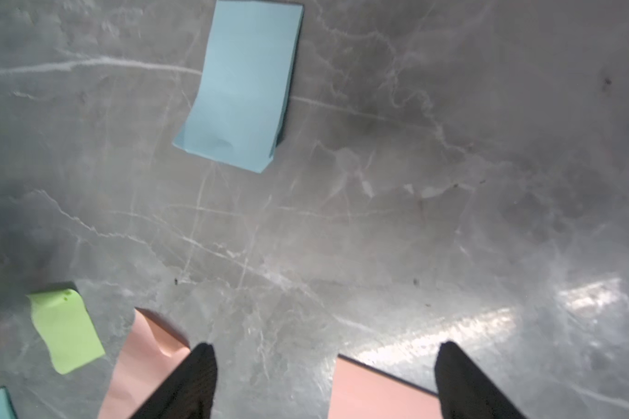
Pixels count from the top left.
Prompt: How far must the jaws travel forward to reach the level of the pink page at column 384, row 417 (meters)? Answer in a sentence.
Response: The pink page at column 384, row 417 lies ahead of the gripper tips, along the gripper axis, by 0.029 meters.

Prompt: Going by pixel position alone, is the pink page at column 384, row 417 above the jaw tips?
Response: No.

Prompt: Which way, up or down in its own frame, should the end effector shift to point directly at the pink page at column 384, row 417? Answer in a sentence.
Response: For pointing at the pink page at column 384, row 417, the required vertical shift in the gripper frame is down.

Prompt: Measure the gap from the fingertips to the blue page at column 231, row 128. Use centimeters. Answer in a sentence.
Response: The separation between the fingertips and the blue page at column 231, row 128 measures 10.8 centimeters.

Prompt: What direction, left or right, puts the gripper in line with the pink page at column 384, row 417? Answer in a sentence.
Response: Relative to my fingers, the pink page at column 384, row 417 is on my right.

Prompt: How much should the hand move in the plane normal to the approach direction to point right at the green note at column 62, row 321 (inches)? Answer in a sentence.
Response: To center the green note at column 62, row 321 on the tool axis, the gripper moves 8.7 inches left and 5.1 inches down.

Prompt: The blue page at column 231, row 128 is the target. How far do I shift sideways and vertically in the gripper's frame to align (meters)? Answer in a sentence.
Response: The sideways and vertical offset from the gripper's axis to the blue page at column 231, row 128 is 0.045 meters left and 0.041 meters up.

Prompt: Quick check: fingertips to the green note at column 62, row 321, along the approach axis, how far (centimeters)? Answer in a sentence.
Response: Along the tool axis, the green note at column 62, row 321 sits beyond the tool tip by 12.3 centimeters.

